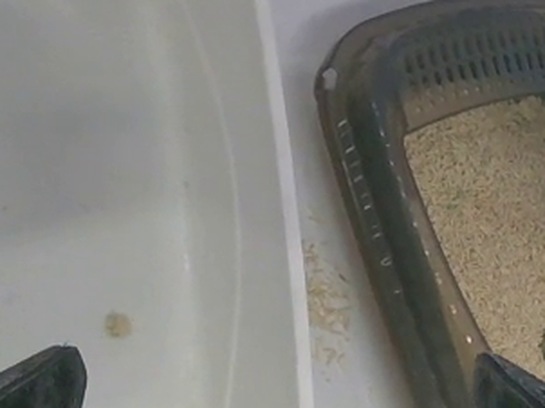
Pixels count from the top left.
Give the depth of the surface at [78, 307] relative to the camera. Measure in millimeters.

Around 356 millimetres

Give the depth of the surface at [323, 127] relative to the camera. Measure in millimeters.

Around 413 millimetres

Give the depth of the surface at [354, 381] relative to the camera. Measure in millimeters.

Around 428 millimetres

